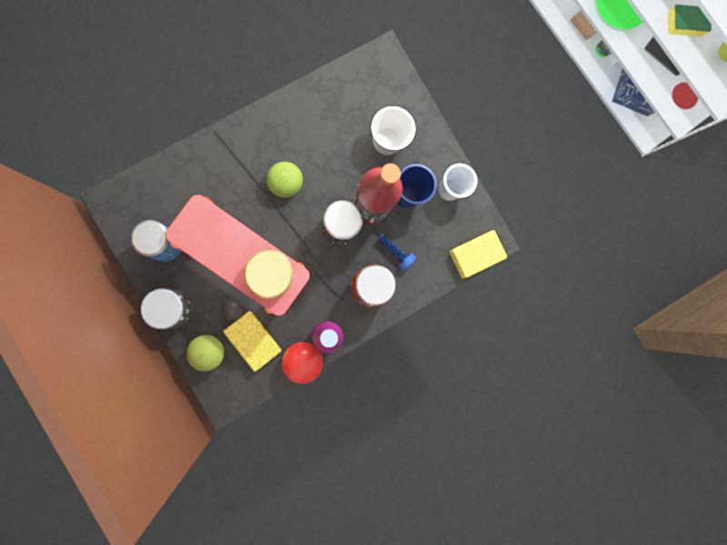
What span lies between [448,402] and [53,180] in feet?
5.072

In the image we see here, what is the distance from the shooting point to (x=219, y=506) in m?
1.889

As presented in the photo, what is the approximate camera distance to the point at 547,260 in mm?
2061

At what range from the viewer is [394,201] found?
3.287 feet

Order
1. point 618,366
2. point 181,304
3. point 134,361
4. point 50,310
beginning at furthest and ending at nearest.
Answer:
1. point 618,366
2. point 181,304
3. point 134,361
4. point 50,310

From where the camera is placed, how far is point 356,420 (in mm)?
1954

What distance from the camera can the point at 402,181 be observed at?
1.170 metres

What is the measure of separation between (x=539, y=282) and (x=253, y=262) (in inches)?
53.12

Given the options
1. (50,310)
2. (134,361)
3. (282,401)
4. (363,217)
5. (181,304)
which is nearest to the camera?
(50,310)

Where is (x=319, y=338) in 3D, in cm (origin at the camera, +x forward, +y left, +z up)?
(101.9, 7.9, -11.8)

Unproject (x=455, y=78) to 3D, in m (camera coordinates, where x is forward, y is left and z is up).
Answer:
(2.070, -0.337, 0.708)

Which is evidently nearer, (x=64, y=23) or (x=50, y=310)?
(x=50, y=310)

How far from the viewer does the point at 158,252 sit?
1030 millimetres

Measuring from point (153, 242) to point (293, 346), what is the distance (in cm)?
32.7

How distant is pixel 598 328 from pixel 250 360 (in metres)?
1.432

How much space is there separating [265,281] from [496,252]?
1.600 feet

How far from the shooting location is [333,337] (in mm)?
996

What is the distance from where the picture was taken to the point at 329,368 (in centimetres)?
195.6

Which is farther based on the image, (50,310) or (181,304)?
(181,304)

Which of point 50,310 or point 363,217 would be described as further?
point 363,217

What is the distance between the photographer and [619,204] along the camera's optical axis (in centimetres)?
210.3

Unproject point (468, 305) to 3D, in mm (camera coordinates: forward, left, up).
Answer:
(2020, -374, -118)

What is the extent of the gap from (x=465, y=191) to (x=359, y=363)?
961 millimetres
